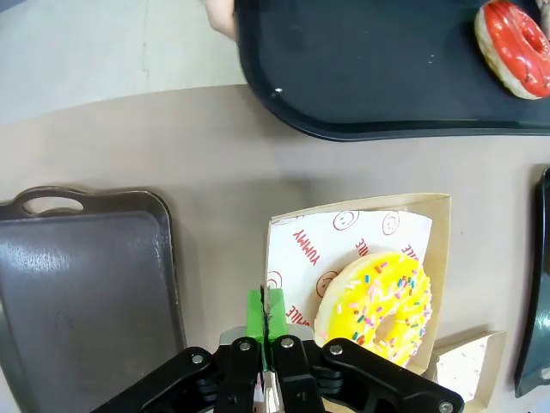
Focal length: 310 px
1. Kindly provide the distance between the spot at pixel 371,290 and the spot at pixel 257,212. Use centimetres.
17.0 centimeters
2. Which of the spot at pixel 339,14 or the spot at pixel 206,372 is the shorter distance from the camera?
the spot at pixel 206,372
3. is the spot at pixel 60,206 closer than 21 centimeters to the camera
no
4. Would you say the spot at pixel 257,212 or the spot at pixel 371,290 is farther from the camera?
the spot at pixel 257,212
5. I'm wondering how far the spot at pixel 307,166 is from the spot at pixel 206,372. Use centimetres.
24.9 centimeters
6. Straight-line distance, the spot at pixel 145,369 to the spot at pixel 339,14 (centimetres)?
38.4 centimeters
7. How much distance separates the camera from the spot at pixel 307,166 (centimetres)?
31.1 centimeters
